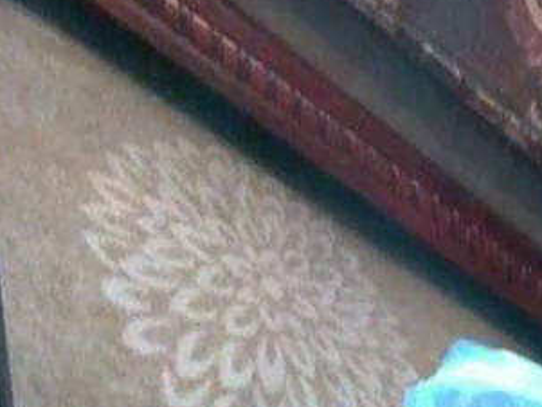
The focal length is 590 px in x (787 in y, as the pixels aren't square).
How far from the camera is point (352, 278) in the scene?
83.2 centimetres

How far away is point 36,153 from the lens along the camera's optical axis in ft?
2.109

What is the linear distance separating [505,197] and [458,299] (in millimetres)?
183

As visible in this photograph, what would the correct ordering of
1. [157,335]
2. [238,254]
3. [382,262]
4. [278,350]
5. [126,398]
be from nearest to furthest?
[126,398], [157,335], [278,350], [238,254], [382,262]

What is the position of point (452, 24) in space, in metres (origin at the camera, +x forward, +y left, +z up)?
(0.684, -0.218, 0.161)

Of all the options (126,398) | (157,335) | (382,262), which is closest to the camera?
(126,398)

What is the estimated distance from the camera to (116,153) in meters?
0.710

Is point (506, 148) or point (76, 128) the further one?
point (506, 148)

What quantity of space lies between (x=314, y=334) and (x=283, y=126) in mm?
220

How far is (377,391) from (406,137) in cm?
28.0

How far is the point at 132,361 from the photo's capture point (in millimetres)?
532

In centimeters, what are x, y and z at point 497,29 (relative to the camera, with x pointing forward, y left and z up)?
(68.9, -27.6, 16.0)

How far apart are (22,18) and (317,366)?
49.2 cm

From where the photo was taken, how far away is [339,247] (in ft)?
2.851

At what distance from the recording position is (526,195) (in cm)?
84.7

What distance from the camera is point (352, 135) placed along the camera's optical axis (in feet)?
2.633

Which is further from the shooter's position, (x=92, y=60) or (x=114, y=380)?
(x=92, y=60)

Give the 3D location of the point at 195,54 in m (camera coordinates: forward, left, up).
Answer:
(0.765, 0.090, 0.138)

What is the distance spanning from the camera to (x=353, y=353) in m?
0.712

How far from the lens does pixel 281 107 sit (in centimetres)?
78.6

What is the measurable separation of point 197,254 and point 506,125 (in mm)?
405

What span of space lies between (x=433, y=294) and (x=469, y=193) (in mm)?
154

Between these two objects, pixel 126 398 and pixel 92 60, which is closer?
pixel 126 398
